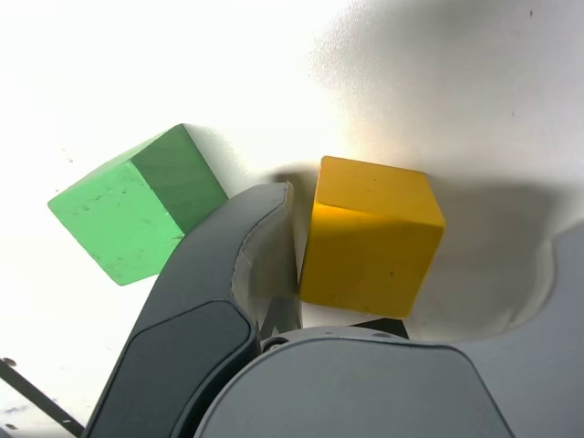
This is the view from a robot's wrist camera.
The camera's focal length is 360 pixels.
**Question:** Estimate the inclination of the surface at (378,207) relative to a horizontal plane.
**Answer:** 89°

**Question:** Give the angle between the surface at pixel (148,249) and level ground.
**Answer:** 1°

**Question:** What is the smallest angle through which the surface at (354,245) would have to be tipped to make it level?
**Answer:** 4°

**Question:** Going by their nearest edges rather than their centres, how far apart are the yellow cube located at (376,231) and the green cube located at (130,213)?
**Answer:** 37 mm

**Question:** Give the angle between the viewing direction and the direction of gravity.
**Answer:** 32°

